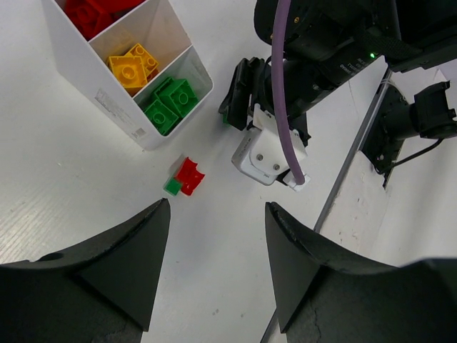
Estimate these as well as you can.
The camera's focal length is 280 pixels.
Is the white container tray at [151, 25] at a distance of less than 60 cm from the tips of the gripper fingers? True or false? True.
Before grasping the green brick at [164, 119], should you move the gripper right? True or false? False.
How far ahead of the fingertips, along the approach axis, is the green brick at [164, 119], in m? 0.159 m along the approach axis.
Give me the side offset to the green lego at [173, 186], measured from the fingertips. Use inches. Roughly 2.4 in to the left.
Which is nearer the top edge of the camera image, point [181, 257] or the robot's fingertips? The robot's fingertips are closer to the top edge than point [181, 257].
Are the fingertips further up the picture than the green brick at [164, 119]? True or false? False.
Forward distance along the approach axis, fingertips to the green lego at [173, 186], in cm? Something like 12.3 cm.
